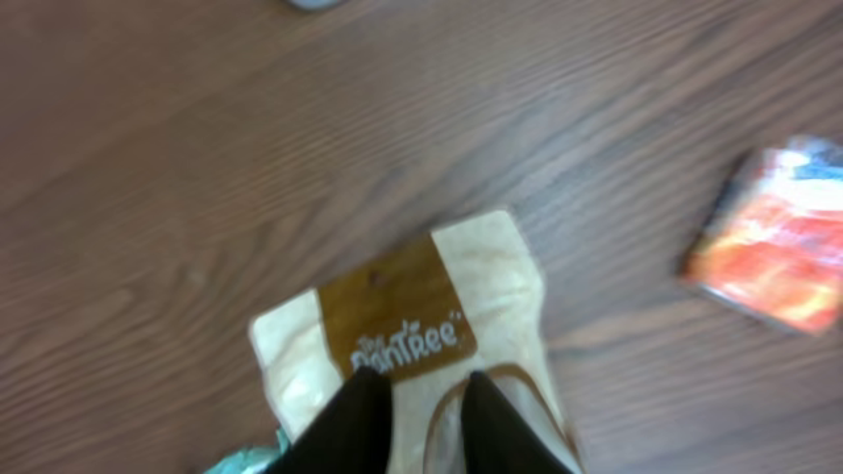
- How far ahead of the fingertips is the tan pouch near x=422, y=310, measured along the gripper's pointing direction? Tell me briefly.
- 10.1 centimetres along the approach axis.
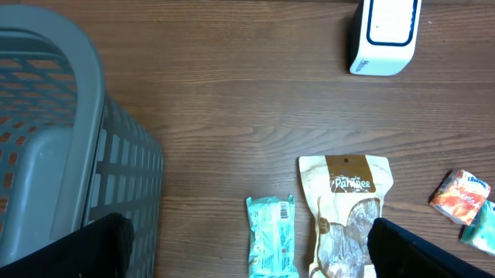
- How far ahead of the fingertips is the basket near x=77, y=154, measured along the gripper's pointing direction? Tell me briefly.
- 4.3 centimetres along the approach axis.
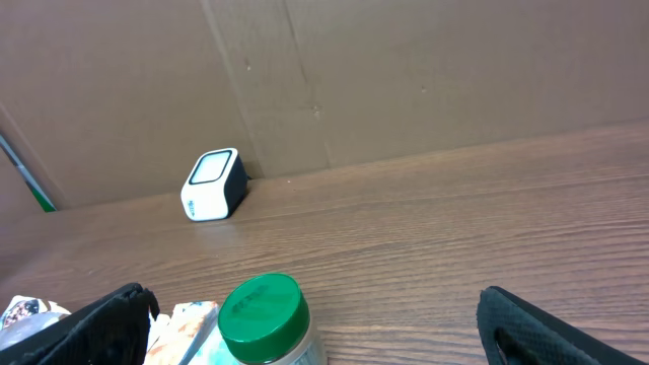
- How far ahead of the fingertips is the green-lidded jar near x=266, y=316, measured along the gripper's pointing direction? Tell me briefly.
- 10.2 centimetres along the approach axis.
